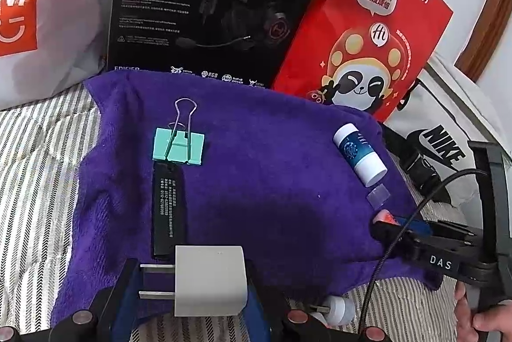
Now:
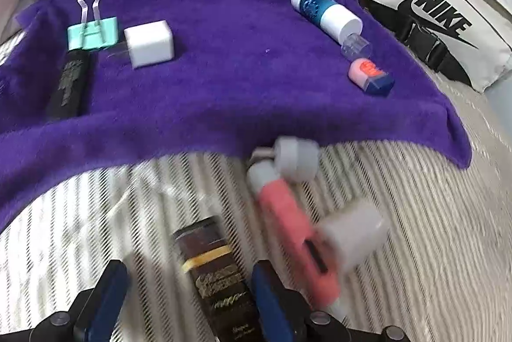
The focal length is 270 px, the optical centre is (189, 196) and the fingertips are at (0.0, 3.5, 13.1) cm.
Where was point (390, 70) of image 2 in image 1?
[400, 218]
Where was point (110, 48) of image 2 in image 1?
[196, 168]
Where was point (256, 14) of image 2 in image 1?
[308, 144]
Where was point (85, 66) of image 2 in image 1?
[179, 188]
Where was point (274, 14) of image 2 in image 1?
[321, 146]
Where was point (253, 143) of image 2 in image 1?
[305, 287]
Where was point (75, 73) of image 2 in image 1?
[172, 197]
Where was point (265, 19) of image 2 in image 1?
[315, 151]
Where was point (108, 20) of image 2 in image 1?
[196, 136]
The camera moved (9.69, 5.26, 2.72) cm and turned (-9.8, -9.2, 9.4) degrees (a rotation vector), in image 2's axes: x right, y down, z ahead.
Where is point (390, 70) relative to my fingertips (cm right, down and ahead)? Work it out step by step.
Same point in image 1: (400, 218)
Lens distortion: too large to triangulate
Depth by eye ≈ 17.7 cm
Right of the camera ≈ 18.7 cm
Down from the camera ≈ -11.7 cm
Offset = (right, down, depth) − fingertips = (18.7, -11.7, 17.7) − (0.0, 3.5, 13.1) = (18.7, -15.2, 4.6) cm
Between the fingers? no
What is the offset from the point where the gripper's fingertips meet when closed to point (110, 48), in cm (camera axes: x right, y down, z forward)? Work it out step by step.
Same point in image 1: (196, 168)
Lens distortion: too large to triangulate
Depth by eye ≈ 19.0 cm
Right of the camera ≈ -6.4 cm
Down from the camera ≈ -12.1 cm
Offset = (right, down, depth) − fingertips = (-6.4, -12.1, 19.0) − (0.0, 3.5, 13.1) = (-6.4, -15.6, 5.9) cm
Between the fingers? no
